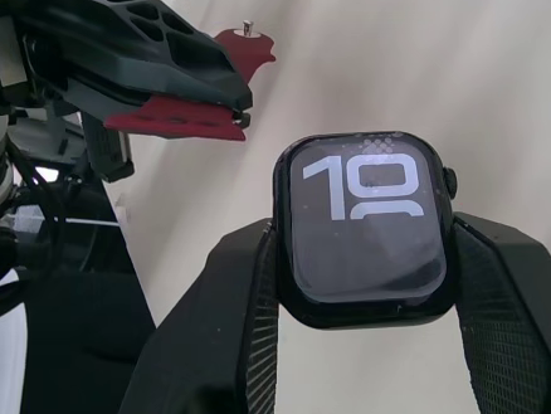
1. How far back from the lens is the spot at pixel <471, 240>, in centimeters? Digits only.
8
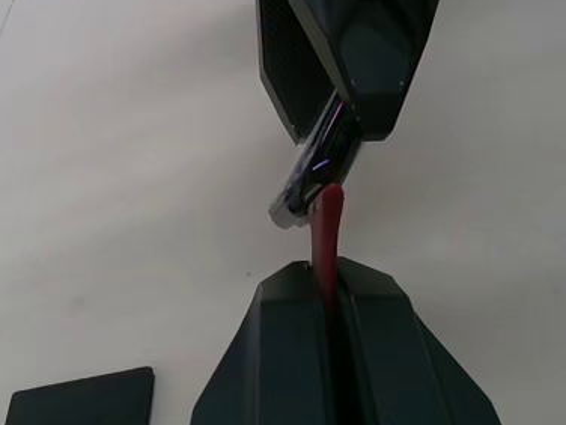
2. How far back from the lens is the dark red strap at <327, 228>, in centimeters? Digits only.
9
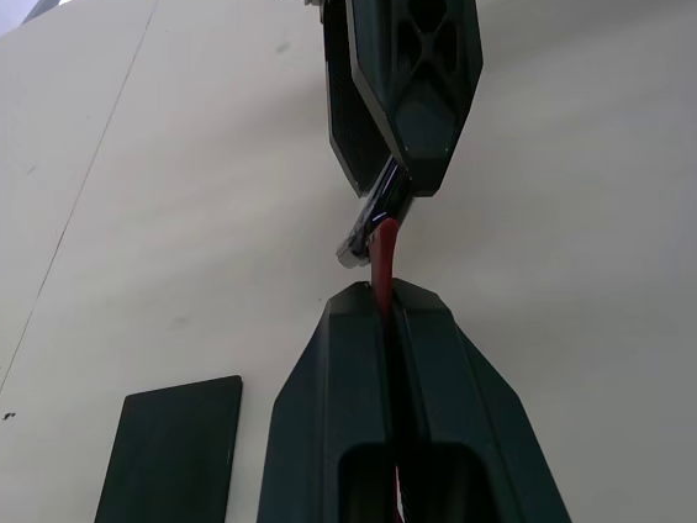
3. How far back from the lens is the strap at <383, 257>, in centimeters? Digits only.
9
